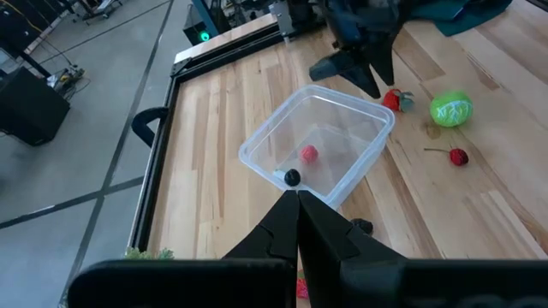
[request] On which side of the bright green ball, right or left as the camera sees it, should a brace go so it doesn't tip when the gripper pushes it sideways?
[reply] Right
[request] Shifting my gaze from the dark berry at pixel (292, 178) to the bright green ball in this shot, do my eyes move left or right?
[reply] Right
